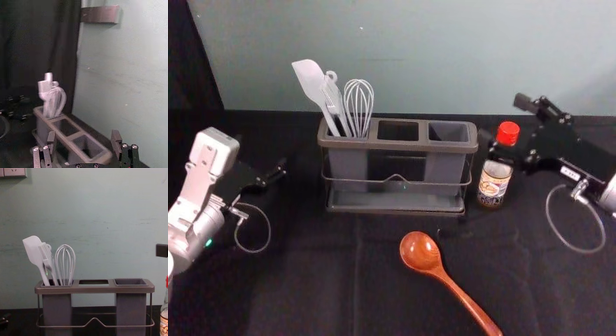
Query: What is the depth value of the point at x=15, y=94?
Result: roughly 32.2 inches
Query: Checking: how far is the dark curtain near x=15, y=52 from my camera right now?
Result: roughly 32.0 inches
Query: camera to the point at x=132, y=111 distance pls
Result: roughly 32.5 inches
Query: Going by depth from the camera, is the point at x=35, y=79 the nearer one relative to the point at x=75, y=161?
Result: no
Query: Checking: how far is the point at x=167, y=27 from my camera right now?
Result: roughly 25.6 inches
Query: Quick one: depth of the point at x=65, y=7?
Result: roughly 34.5 inches
